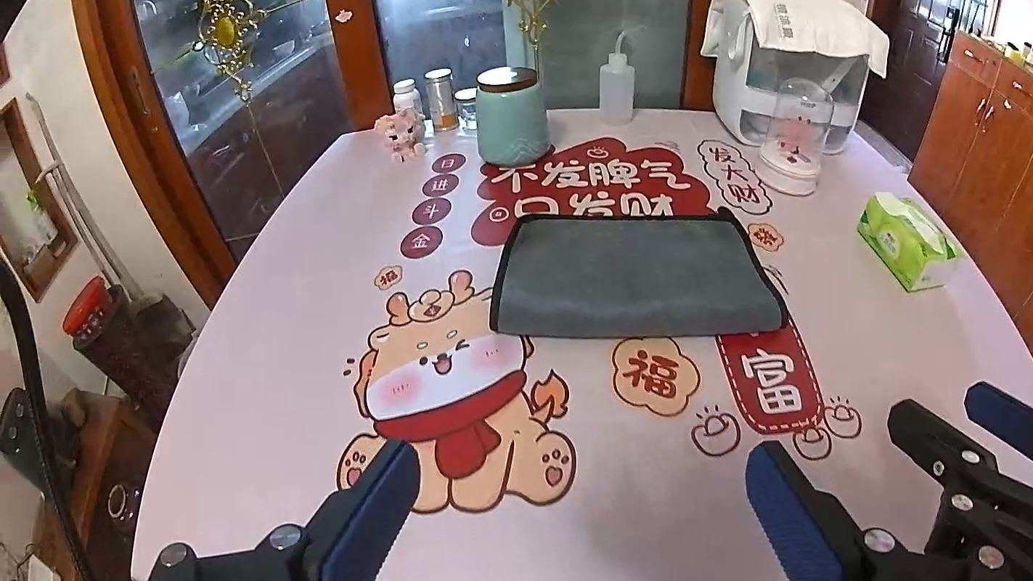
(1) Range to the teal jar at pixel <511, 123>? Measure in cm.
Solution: 59.1 centimetres.
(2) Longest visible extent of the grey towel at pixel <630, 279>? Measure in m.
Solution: 0.298 metres.
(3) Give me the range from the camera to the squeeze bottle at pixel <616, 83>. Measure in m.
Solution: 0.696 metres.
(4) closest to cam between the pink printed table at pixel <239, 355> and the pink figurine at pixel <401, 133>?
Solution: The pink printed table.
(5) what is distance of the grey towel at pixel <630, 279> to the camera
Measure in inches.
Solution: 18.4 inches.
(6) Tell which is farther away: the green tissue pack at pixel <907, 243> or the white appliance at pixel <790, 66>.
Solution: The white appliance.
